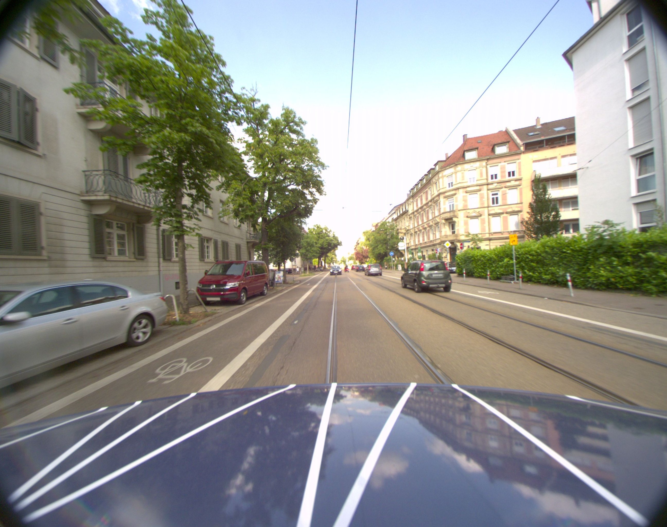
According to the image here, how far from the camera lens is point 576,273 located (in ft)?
34.7

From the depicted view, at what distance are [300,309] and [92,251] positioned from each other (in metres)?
8.27

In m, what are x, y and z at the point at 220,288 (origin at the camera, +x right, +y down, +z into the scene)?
(-4.63, 0.89, 9.47)

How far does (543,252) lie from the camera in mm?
12026

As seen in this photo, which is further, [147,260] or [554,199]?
[554,199]

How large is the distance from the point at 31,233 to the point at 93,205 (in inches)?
83.4

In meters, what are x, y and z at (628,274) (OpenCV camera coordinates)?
(10.75, 0.31, 8.59)

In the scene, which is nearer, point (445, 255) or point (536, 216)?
point (536, 216)

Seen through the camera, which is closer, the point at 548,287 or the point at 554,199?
the point at 548,287

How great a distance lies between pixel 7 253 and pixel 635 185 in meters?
27.2

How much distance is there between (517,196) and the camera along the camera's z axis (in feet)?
104

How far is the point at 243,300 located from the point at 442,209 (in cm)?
3503

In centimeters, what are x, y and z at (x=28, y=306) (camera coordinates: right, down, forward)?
(-447, 58, 342)

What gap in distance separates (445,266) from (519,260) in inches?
244

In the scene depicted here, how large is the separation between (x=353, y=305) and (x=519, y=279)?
1095cm

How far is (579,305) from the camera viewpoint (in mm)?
8178

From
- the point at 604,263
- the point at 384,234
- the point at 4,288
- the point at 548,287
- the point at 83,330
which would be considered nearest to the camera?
the point at 83,330

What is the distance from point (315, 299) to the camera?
37.0 ft

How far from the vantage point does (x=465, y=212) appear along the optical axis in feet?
111

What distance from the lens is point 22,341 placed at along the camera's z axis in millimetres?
3134

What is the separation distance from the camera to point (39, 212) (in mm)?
7469

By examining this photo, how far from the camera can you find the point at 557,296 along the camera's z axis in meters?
9.95

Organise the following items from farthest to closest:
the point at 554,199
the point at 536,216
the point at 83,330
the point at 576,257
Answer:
the point at 554,199, the point at 536,216, the point at 576,257, the point at 83,330
